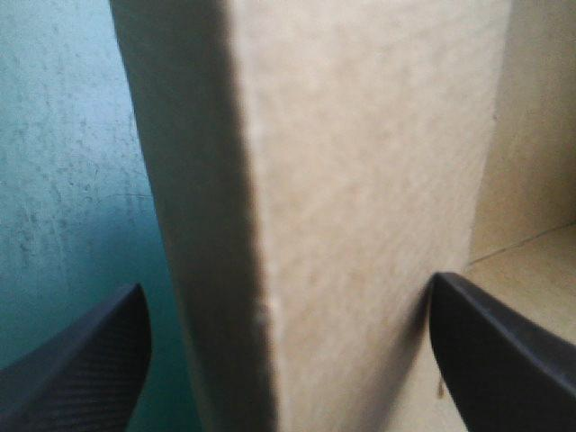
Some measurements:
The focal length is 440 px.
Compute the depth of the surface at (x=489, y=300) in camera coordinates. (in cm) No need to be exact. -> 10 cm
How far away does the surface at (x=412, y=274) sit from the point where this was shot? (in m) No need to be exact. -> 0.11 m
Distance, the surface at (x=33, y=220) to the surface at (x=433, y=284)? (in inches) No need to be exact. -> 11 in
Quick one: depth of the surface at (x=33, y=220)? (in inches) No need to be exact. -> 12 in
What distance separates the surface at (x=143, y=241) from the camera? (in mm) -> 322 mm
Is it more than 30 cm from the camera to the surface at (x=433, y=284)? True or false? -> False
